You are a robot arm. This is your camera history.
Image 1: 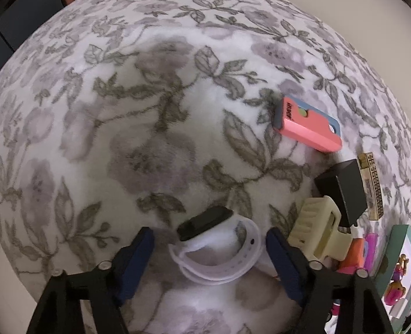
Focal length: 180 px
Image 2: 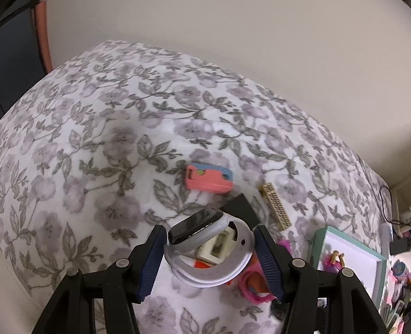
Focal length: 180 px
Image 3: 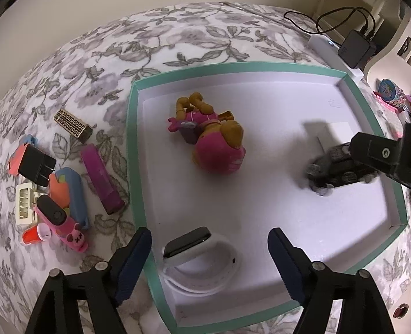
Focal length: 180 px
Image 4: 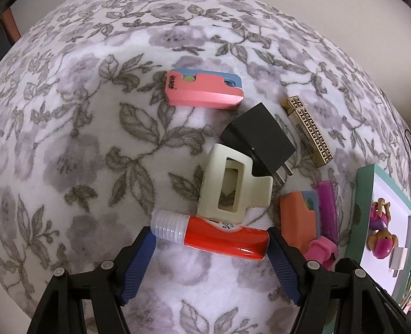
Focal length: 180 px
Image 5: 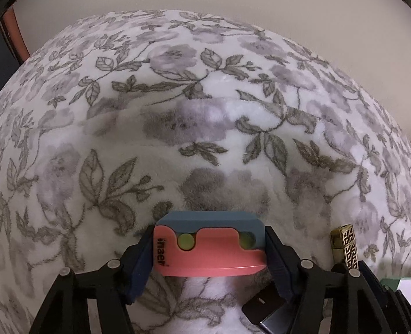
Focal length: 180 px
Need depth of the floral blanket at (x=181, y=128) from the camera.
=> 15.0 centimetres
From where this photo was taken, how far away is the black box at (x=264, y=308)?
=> 8.2 centimetres
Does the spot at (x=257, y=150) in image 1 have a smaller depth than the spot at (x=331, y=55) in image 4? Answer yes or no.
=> Yes
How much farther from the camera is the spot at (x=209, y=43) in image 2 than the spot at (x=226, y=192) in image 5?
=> 32.1 centimetres
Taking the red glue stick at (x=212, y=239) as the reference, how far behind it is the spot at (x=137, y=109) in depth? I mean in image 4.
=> 5.5 centimetres
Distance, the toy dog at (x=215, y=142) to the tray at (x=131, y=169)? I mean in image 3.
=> 6.9 centimetres
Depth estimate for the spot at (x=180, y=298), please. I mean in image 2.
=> 18.3 centimetres
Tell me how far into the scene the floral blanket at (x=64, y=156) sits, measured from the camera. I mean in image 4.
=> 13.3 centimetres
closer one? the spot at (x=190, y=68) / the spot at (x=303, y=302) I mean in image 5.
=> The spot at (x=303, y=302)
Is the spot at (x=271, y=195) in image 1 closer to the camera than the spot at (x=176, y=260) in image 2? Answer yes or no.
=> No
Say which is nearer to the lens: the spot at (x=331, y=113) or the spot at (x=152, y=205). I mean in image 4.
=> The spot at (x=152, y=205)
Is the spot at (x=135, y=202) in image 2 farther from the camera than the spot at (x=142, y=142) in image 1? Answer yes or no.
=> Yes
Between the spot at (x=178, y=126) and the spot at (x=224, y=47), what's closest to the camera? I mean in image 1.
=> The spot at (x=178, y=126)
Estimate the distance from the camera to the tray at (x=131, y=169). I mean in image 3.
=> 13.4 centimetres
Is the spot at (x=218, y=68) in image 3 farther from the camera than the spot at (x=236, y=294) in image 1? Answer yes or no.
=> Yes
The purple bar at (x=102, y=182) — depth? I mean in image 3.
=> 15.1 centimetres
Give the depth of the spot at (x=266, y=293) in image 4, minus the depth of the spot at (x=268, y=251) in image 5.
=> 3.2 centimetres
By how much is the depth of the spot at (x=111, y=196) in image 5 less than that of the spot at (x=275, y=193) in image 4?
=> 2.9 centimetres
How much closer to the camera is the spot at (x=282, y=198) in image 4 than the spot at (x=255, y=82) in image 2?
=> 32.9 centimetres
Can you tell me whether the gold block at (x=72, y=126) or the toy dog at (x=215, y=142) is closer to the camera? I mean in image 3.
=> The toy dog
